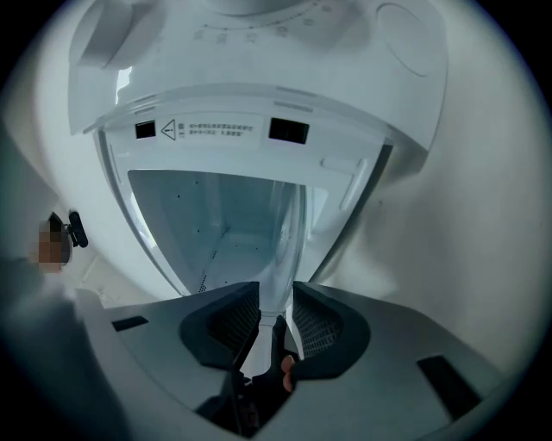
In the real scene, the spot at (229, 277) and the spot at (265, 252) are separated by 13.2 cm, point to point.
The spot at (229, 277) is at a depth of 30.8 cm.
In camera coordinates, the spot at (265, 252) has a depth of 39.9 cm.
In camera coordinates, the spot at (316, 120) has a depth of 6.1 cm.
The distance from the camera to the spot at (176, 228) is 18.6 cm.
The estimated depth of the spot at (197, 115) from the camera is 5.8 cm.
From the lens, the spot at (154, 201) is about 12.4 cm away.
